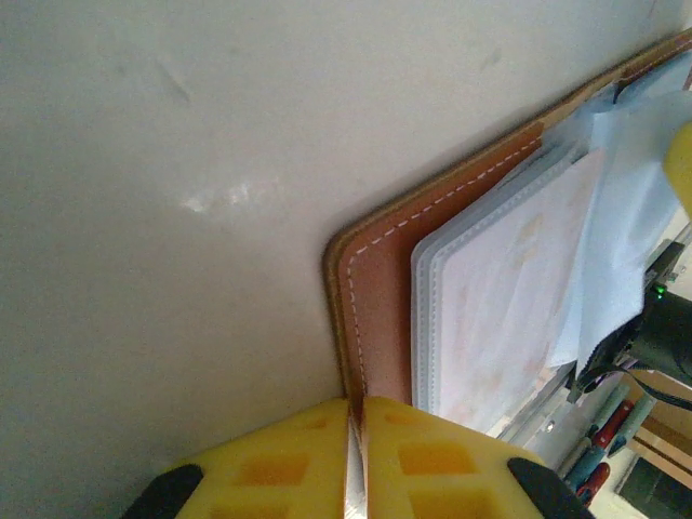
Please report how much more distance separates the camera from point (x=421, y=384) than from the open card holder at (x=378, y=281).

2.0 cm

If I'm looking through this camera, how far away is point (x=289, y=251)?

6.1 cm

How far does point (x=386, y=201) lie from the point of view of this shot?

7.1 cm

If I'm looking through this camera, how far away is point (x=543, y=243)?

10.1 cm

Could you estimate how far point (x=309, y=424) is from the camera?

7.6 cm

